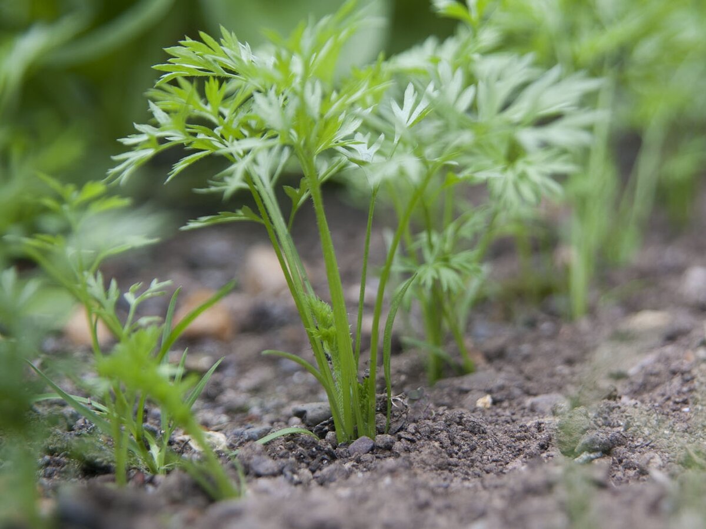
How far does the spot at pixel (378, 449) lie from the point of view of this shot? In mm, please.
276 millimetres.

the camera and the green stem seen at (337, 311) less than 600 millimetres apart?
Yes.

Measure the straight-line distance from the stone in dirt seen at (207, 318) to the green stem seen at (337, 311). In mm, please.
136 millimetres.

Does the blurry green plant seen at (131, 338) appear closer to the camera than the stone in dirt seen at (207, 318) in this picture?
Yes.

Compared with the small pebble seen at (262, 272), is the spot at pixel (122, 123) farther from the camera?
Yes.

